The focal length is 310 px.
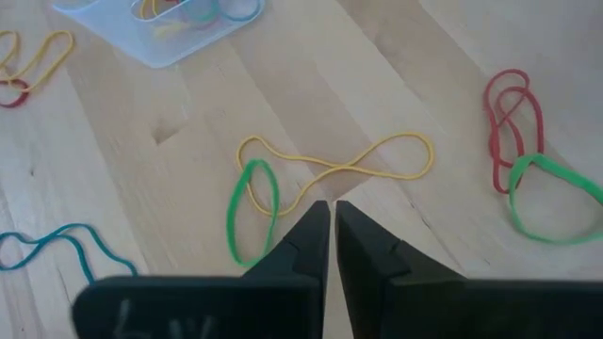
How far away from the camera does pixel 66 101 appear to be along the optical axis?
27.2 centimetres

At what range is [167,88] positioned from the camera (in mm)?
256

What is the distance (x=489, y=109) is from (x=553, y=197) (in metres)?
0.067

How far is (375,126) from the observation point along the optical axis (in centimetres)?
21.8

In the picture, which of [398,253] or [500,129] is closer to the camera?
[398,253]

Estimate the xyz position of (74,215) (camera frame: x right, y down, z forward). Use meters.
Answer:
(-0.180, 0.038, 0.243)

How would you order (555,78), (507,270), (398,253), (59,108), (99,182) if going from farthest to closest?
(59,108), (99,182), (555,78), (507,270), (398,253)

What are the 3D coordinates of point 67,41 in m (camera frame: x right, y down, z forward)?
(-0.220, -0.120, 0.288)

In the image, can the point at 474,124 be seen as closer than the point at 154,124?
Yes

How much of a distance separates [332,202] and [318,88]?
87 mm

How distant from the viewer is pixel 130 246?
22.9 cm

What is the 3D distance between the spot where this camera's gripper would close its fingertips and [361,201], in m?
0.104

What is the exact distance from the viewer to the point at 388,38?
23.2 cm

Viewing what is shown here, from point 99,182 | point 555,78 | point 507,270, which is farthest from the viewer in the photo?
point 99,182

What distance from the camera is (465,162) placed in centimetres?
20.2

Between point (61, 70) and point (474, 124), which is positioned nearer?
point (474, 124)

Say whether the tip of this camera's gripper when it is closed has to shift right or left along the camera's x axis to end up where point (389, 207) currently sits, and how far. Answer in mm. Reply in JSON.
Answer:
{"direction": "right", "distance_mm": 49}

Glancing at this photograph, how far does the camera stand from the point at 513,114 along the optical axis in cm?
20.3

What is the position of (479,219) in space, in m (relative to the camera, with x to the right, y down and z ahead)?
(0.114, 0.033, 0.193)

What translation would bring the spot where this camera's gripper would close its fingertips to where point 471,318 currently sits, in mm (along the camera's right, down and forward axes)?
(10, -1, -73)

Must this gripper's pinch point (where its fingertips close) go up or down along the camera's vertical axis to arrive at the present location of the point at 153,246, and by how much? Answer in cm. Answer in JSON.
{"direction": "down", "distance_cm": 3.9}

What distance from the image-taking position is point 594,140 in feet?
0.629

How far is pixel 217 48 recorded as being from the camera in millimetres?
256

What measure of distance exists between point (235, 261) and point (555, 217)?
0.677 feet

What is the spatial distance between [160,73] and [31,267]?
18.5 centimetres

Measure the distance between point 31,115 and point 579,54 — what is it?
0.438 meters

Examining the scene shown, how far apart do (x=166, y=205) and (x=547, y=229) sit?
0.257m
